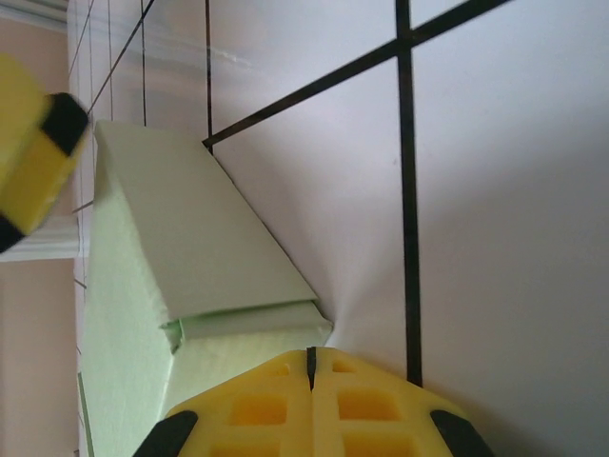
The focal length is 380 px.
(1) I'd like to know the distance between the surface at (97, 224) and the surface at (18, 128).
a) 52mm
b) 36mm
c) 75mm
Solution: a)
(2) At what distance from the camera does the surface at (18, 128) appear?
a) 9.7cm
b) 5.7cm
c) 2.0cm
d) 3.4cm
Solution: a)
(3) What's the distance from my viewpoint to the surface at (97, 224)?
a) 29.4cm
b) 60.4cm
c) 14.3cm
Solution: c)
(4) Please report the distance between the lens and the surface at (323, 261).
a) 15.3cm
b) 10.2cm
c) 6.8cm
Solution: b)
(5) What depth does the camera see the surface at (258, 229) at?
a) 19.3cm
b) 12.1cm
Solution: b)
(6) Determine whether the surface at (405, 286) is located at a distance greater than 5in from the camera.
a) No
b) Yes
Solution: a)
